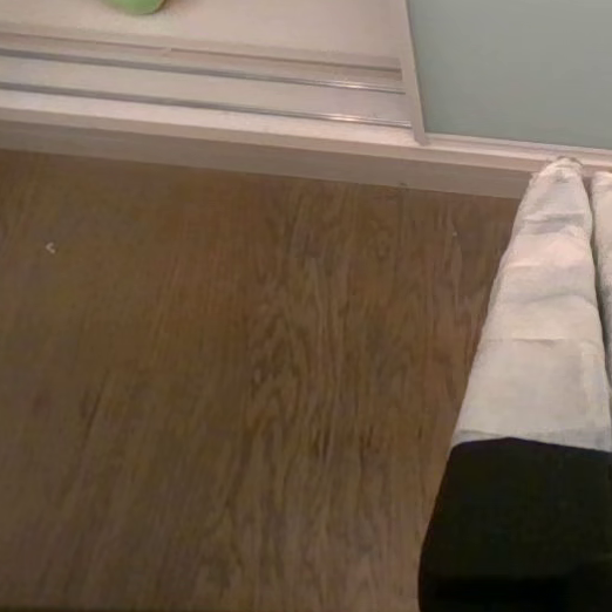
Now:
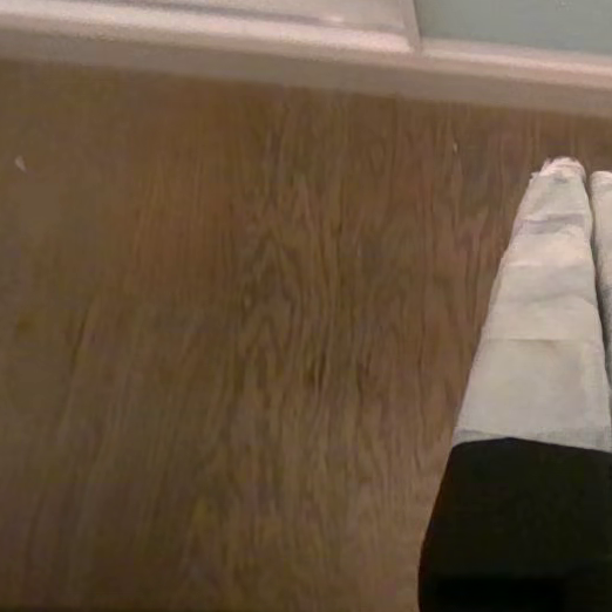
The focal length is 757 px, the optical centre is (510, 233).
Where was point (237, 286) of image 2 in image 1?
[248, 362]
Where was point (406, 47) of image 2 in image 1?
[412, 142]
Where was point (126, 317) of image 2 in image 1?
[140, 390]
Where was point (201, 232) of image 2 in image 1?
[216, 311]
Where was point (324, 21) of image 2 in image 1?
[338, 119]
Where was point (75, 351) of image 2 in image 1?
[90, 423]
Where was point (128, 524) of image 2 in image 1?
[130, 595]
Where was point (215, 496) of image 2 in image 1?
[217, 566]
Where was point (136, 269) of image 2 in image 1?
[153, 345]
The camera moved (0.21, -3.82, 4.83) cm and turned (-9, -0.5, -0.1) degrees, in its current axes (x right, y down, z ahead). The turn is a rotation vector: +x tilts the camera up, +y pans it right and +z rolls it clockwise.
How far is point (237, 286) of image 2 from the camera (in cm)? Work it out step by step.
In image 1: (248, 362)
Lens distortion: small
With the camera's turn undone = (248, 362) rotated by (9, 0.5, 0.1) degrees = (259, 241)
Parallax in y = 241 - 286 = -45 px
Pixels from centre = 241 - 233 = 8 px
Depth = (focal length * move down - pixels from centre * move ahead) / parallax = (757 * (-3.82) - 8 * 4.83) / (-45) = (-2891.74 - 38.64) / (-45) = -2930.38 / (-45) = 65.1 cm
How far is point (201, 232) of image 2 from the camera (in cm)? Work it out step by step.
In image 1: (216, 311)
Lens distortion: small
With the camera's turn undone = (216, 311) rotated by (9, 0.5, 0.1) degrees = (225, 191)
Parallax in y = 191 - 232 = -41 px
Pixels from centre = 191 - 233 = -42 px
Depth = (focal length * move down - pixels from centre * move ahead) / parallax = (757 * (-3.82) - (-42) * 4.83) / (-41) = (-2891.74 - (-202.86)) / (-41) = -2688.88 / (-41) = 65.6 cm
